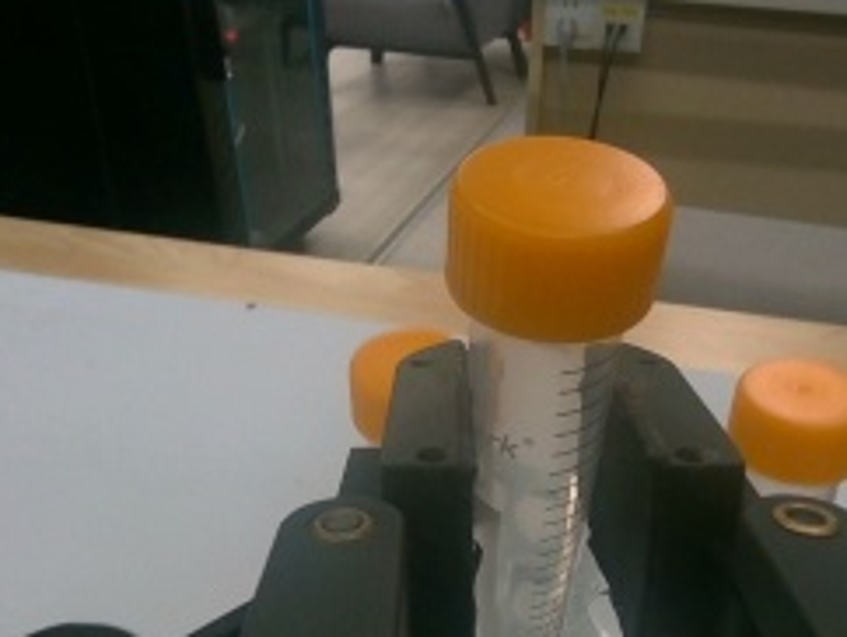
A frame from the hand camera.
Looking at the front of a transparency of this image, is the orange cap at (561,204) on the right or left of the orange-capped tube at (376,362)?
a. left b. right

b. right

Would a camera move just long enough to touch the orange cap at (561,204) be too short to touch the orange-capped tube?
a. yes b. no

a. yes

In the camera image, which way should you not move to go from the orange-capped tube toward the orange cap at (561,204), right or left?
a. left b. right

a. left

